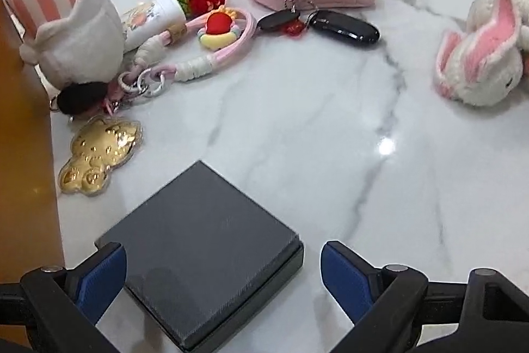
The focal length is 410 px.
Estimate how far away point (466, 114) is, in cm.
25.2
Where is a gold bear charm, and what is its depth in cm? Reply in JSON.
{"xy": [98, 154], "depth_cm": 25.9}
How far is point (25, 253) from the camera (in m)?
0.167
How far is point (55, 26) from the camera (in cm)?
24.5
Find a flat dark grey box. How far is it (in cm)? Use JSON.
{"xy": [202, 256], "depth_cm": 17.4}
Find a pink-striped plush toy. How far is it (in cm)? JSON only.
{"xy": [66, 29], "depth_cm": 24.9}
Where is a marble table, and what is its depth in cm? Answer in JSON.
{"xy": [360, 142], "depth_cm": 24.8}
